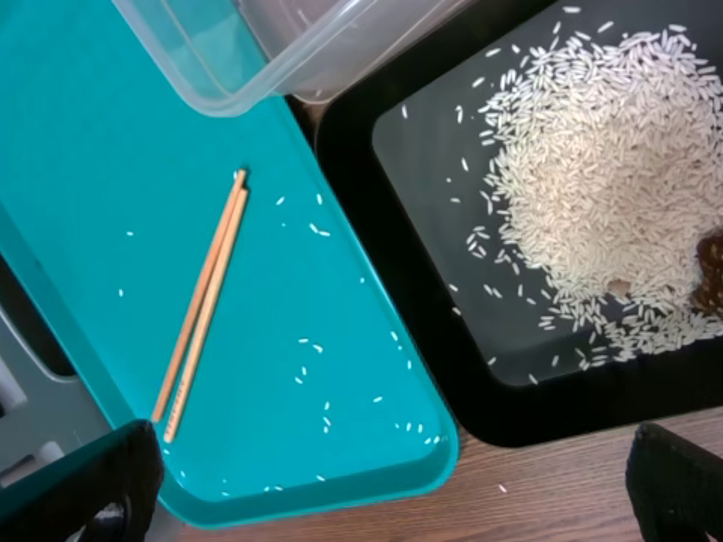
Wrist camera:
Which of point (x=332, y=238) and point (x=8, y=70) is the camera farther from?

point (x=8, y=70)

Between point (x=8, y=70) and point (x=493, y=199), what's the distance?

35cm

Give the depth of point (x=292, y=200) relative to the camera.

29cm

